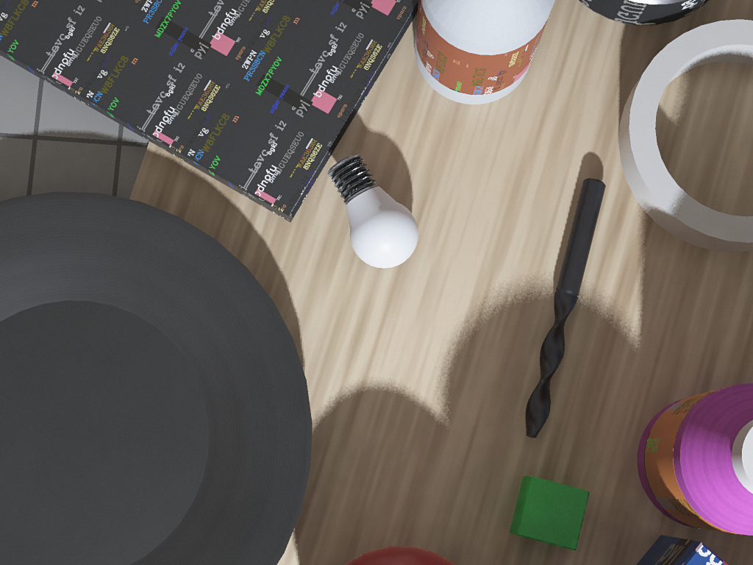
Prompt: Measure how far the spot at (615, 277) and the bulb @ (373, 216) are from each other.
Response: Around 11.2 cm.

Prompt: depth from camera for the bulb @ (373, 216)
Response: Around 55.7 cm.

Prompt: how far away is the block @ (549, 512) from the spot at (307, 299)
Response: Around 13.9 cm.

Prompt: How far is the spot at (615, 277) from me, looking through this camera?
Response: Around 58.3 cm.

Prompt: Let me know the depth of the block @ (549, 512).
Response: Around 54.0 cm.

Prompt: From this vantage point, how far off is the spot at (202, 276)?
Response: Around 56.6 cm.

